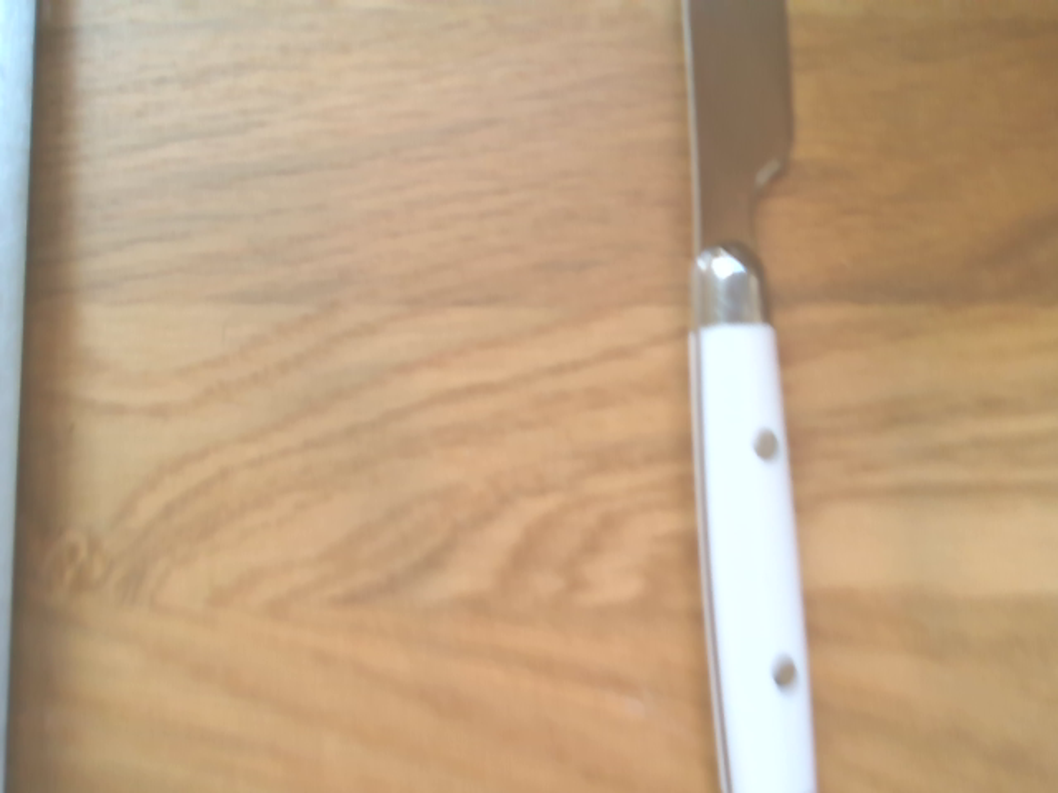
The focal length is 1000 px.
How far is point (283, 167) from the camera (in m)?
0.166
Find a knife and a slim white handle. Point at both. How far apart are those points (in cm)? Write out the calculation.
Knife: at (736, 37), depth ≈ 16.9 cm
Slim white handle: at (748, 529), depth ≈ 15.3 cm
Offset in the image plane ≈ 8.1 cm
Depth offset = 16.9 − 15.3 = 1.6 cm
Distance = √(offset in the image plane² + depth offset²) = √(8.1² + 1.6²) = 8.3 cm
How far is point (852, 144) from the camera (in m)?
0.170
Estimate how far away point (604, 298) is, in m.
0.167
